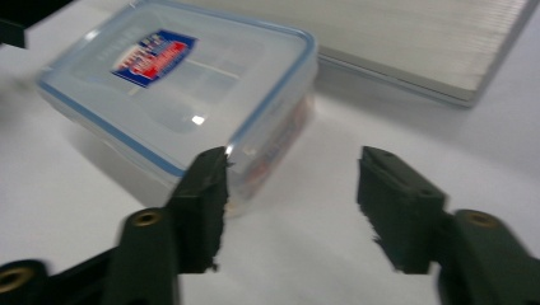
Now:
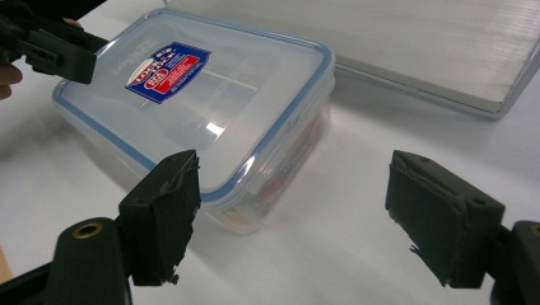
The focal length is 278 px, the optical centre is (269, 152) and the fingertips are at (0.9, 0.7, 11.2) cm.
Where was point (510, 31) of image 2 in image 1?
[483, 25]
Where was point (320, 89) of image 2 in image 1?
[303, 75]
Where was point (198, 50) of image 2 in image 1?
[184, 37]
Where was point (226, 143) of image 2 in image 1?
[212, 125]
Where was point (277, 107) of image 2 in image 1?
[260, 91]
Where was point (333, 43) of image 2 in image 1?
[318, 35]
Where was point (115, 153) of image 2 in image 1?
[101, 136]
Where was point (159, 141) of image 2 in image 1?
[146, 124]
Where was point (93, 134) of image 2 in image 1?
[80, 118]
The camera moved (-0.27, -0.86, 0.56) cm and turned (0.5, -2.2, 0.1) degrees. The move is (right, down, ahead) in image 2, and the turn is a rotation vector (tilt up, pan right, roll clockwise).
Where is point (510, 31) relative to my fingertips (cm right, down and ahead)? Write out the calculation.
Match in image 1: (483, 25)
Lens distortion: small, but the parallax is too slight for a reliable depth
Estimated depth ≈ 21.0 cm
Right of the camera ≈ 18.3 cm
Down from the camera ≈ -9.3 cm
Offset = (right, down, depth) - fingertips = (18.3, -9.3, 21.0) - (0.9, 0.7, 11.2) = (17.4, -10.0, 9.8) cm
Between the fingers? no
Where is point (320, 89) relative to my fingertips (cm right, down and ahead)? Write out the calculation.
Match in image 1: (303, 75)
Lens distortion: small
Without the rotation = (303, 75) rotated by (-0.5, 2.2, -0.1) degrees = (314, 77)
Shift in y = 77 - 89 = -12 px
Pixels from centre = 77 - 152 = -75 px
Depth = (focal length * move down - pixels from centre * move ahead) / shift = (278 * (-0.86) - (-75) * 0.56) / (-12) = (-239.08 - (-42)) / (-12) = -197.08 / (-12) = 16.4 cm
Right of the camera = (x - centre x) * depth / focal length = (320 - 269) * 16.4 / 278 = 3.0 cm
Down from the camera = (y - centre y) * depth / focal length = (89 - 152) * 16.4 / 278 = -3.7 cm
Offset = (right, down, depth) - fingertips = (3.0, -3.7, 16.4) - (0.9, 0.7, 11.2) = (2.1, -4.4, 5.2) cm
Between the fingers? no
